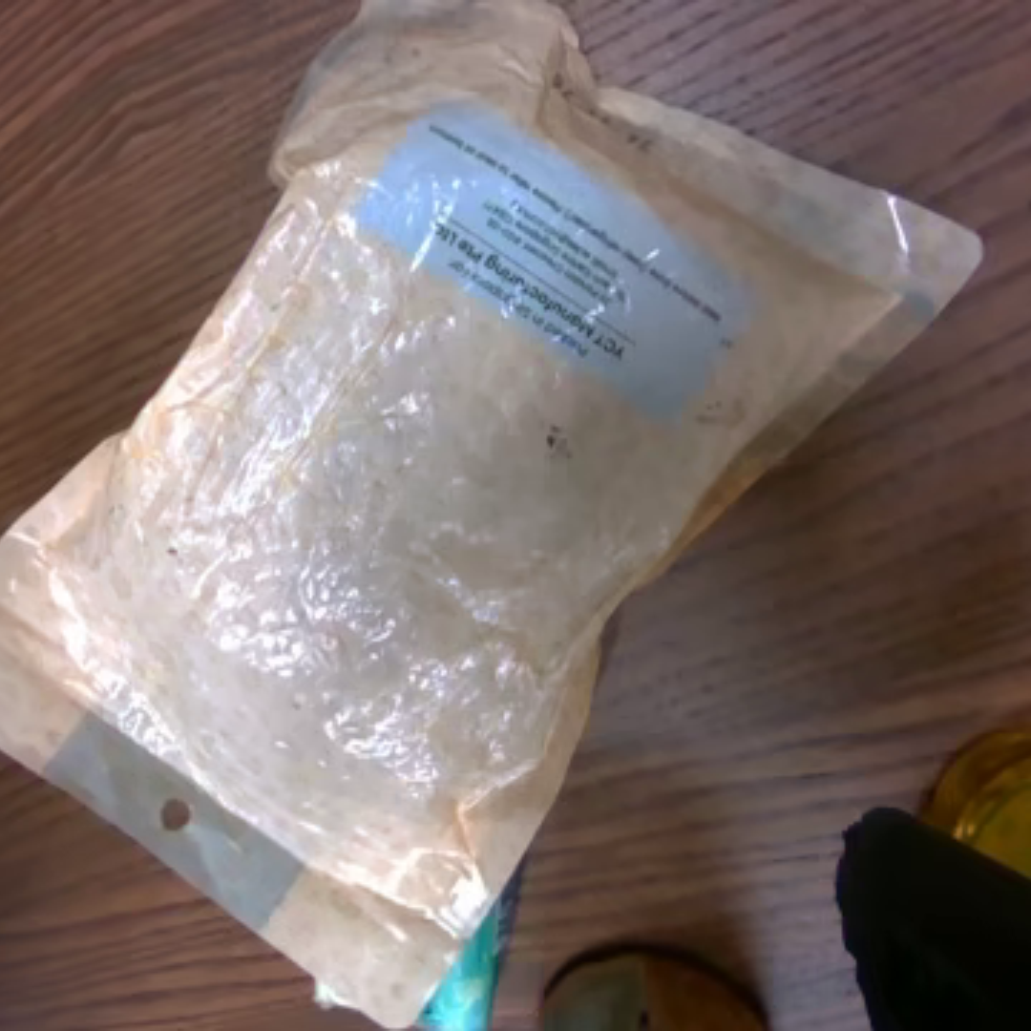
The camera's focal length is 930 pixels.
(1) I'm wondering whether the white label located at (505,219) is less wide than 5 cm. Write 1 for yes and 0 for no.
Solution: 1
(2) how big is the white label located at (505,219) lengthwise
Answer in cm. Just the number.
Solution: 8
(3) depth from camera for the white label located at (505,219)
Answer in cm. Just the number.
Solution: 18
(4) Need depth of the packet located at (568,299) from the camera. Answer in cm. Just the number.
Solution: 19
